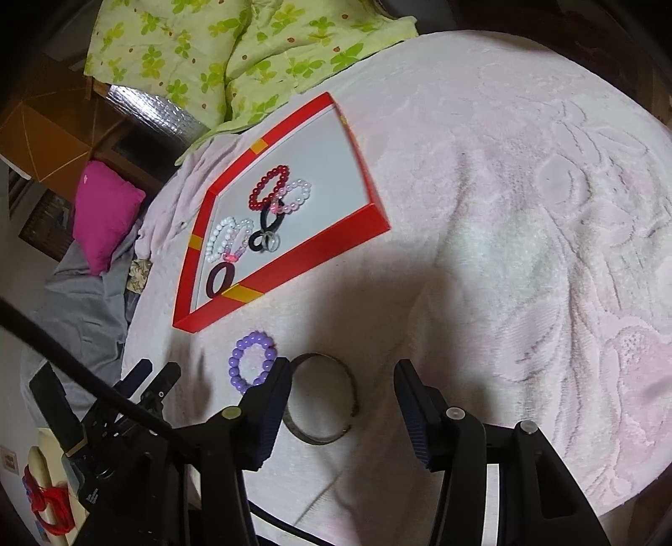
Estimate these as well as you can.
measured depth of point (221,355) ... 0.24 m
point (326,141) camera depth ... 0.26 m
measured distance point (221,355) to point (271,319) ... 0.08 m
